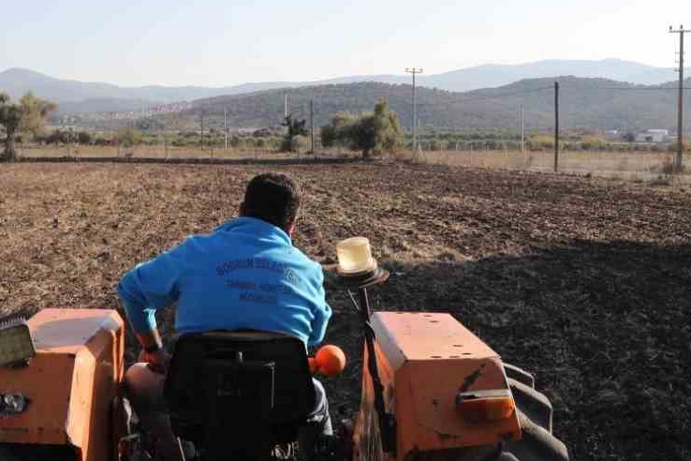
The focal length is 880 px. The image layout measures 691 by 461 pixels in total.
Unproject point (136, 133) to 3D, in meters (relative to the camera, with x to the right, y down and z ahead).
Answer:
(-16.10, -7.46, 66.40)

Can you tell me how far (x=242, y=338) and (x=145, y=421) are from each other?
696 mm

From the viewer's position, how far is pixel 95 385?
268 centimetres

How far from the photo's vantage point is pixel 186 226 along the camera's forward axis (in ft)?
52.3

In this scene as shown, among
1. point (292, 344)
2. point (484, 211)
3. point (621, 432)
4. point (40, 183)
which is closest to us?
point (292, 344)

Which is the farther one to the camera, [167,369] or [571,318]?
[571,318]

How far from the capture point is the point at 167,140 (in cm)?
7237

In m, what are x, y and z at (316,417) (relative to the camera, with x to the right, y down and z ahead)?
(-0.09, 0.58, 2.76)

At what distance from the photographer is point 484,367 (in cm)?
253

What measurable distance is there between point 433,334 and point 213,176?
3159 cm

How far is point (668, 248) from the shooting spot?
44.6 ft

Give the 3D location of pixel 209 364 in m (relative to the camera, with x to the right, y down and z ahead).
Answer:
(-0.35, 0.34, 2.21)

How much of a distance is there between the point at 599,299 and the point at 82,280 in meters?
5.80

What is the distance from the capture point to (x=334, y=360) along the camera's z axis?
2669mm

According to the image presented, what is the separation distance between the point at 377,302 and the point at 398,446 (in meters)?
7.38

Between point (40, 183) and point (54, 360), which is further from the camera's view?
point (40, 183)

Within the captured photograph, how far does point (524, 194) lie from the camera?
24551mm

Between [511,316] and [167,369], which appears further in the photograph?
[511,316]

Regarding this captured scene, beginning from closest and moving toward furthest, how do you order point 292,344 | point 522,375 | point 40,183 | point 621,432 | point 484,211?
1. point 292,344
2. point 522,375
3. point 621,432
4. point 484,211
5. point 40,183

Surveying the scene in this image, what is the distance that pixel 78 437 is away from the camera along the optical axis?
2.38 meters

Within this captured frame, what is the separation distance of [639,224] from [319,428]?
15082 mm

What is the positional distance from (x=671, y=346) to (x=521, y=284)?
2757 millimetres

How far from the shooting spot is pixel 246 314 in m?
2.50
